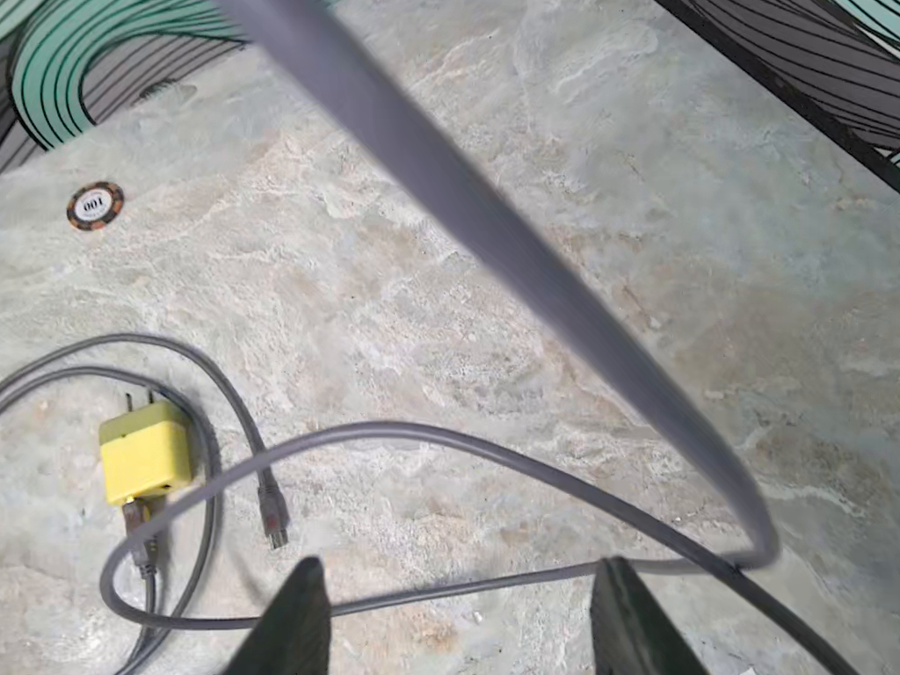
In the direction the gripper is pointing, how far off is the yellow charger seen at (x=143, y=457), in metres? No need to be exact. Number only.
0.19
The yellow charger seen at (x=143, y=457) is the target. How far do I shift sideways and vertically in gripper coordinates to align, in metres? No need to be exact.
0.17 left, 0.16 down
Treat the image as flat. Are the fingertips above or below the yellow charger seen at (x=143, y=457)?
below
